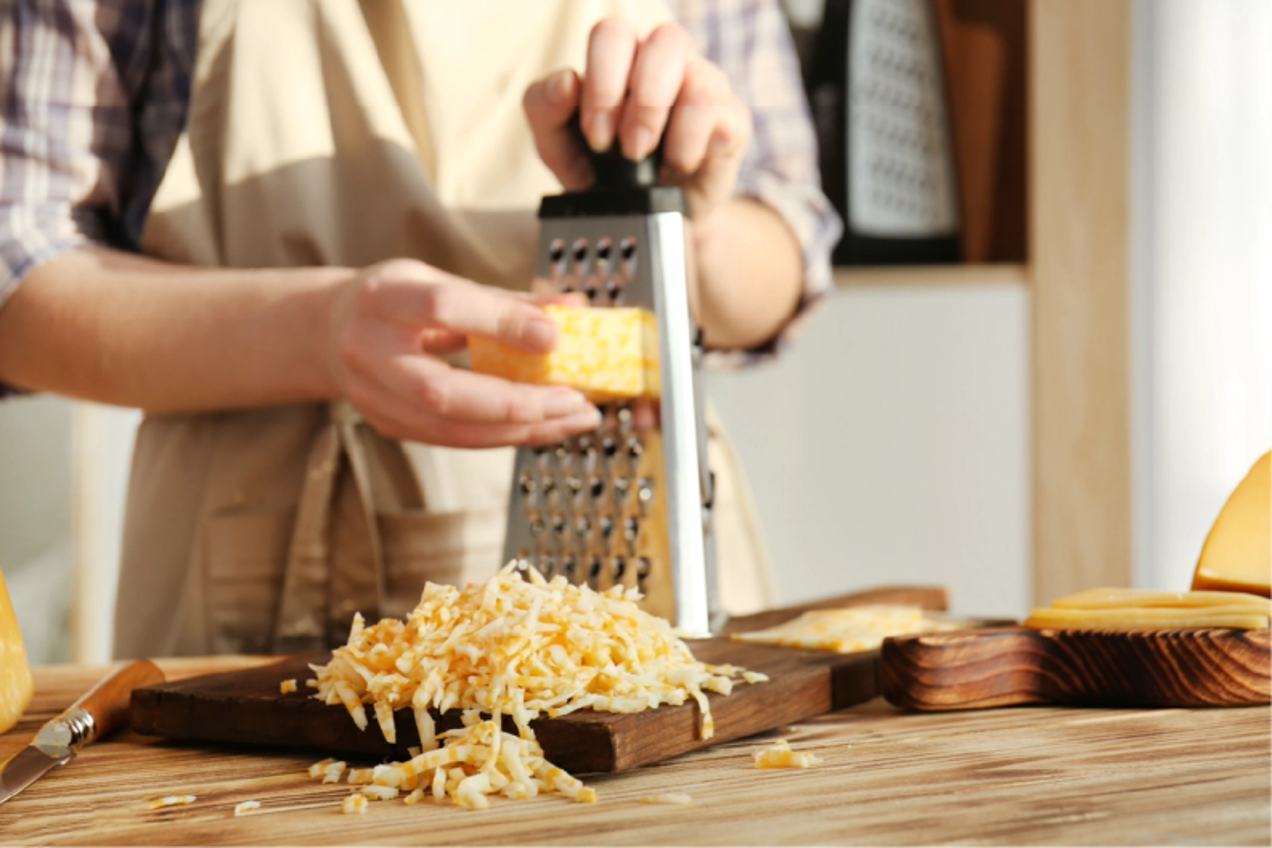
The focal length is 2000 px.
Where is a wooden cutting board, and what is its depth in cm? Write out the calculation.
Position in the image: (556, 736)
Endpoints: (138, 729), (941, 607)
Apparent span = √((941 - 138)² + (729 - 607)²) = 812 px
Actual span ≈ 34.7 cm
Distance from the camera = focal length × actual span / apparent span = 2000 × 34.7 / 812 = 85.5 cm
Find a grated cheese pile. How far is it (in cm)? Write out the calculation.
Position in the image: (506, 680)
Endpoints: (317, 696), (760, 676)
Apparent span = √((760 - 317)² + (696 - 676)²) = 443 px
Actual span ≈ 18.2 cm
Distance from the camera = focal length × actual span / apparent span = 2000 × 18.2 / 443 = 82.2 cm
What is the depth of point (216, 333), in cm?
108.5
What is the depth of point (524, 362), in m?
0.98
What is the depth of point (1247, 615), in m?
0.89
